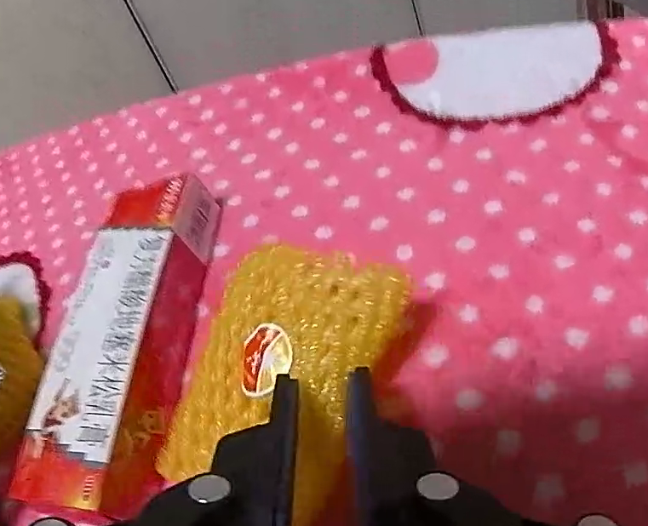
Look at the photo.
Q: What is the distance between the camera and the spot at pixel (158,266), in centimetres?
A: 17.3
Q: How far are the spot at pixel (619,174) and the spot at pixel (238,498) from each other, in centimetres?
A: 16.3
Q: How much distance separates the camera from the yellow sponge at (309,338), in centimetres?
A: 13.6
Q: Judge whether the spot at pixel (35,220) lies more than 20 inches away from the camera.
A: No
